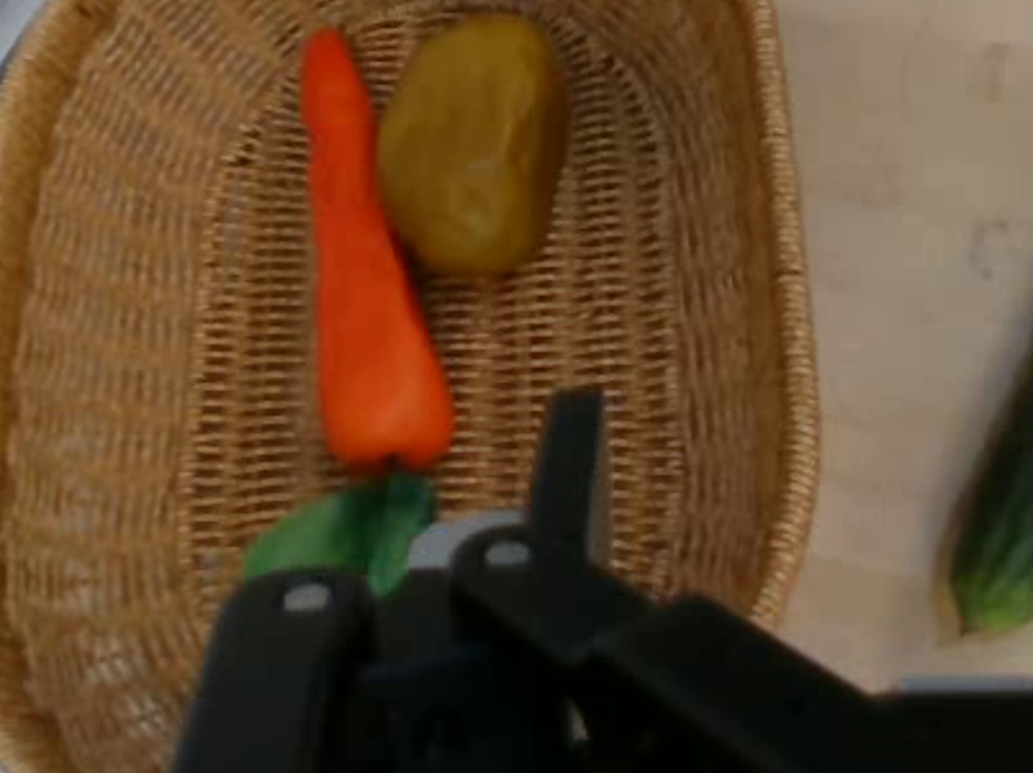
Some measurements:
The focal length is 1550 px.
- Picture-wise, is the yellow-brown potato up or down from the orange carrot?
- Up
- Moving the yellow-brown potato horizontally to reach the basket seen at (132, 419): right or left?
- Left
- With respect to the orange carrot, is the basket seen at (132, 419) on the right or the left as seen in the photo?
- Left
- When the basket seen at (132, 419) is moved to the yellow-brown potato, is the motion up or down in the image?
- Up
- Is the yellow-brown potato more than 4 in wide? (yes/no)
- No
